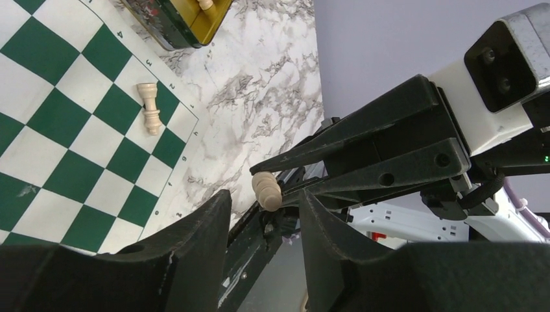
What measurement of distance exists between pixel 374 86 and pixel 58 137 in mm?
664

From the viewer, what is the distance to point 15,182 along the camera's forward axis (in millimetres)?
211

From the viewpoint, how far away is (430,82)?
176 millimetres

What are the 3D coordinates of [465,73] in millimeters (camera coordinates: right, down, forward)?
(117, -54, 173)

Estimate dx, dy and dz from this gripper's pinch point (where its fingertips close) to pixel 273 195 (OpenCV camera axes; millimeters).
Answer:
(5, 1, 8)

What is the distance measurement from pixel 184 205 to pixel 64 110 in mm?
177

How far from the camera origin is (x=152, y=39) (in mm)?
299

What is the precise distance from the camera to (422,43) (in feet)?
2.012

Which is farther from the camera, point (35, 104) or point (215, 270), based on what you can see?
point (35, 104)

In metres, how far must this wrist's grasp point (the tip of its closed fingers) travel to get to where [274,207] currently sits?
0.015

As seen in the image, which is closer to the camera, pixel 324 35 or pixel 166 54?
pixel 166 54

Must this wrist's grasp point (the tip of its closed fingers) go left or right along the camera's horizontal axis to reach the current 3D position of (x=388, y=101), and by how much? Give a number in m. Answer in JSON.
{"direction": "right", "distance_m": 0.078}

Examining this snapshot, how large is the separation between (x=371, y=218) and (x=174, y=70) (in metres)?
0.402

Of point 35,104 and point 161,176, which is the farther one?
point 161,176

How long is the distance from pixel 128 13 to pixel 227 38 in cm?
15.5

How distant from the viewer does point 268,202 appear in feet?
0.517

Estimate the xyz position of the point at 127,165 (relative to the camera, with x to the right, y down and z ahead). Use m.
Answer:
(-0.156, 0.006, 0.290)

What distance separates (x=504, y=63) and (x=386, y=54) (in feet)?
1.861

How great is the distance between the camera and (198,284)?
74 millimetres

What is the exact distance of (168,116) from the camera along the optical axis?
12.90 inches

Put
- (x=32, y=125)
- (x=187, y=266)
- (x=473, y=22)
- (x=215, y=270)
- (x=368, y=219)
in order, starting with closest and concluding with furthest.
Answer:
(x=187, y=266) → (x=215, y=270) → (x=32, y=125) → (x=368, y=219) → (x=473, y=22)

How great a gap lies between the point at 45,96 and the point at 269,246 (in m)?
0.444

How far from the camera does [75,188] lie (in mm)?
248

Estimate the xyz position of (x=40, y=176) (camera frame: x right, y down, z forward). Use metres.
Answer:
(-0.192, 0.014, 0.225)

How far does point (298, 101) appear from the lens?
0.626 m

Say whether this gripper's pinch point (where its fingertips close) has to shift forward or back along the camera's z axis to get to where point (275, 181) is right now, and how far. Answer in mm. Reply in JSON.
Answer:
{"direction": "forward", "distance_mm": 21}

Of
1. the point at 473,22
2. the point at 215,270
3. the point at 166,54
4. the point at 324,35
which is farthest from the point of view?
the point at 324,35
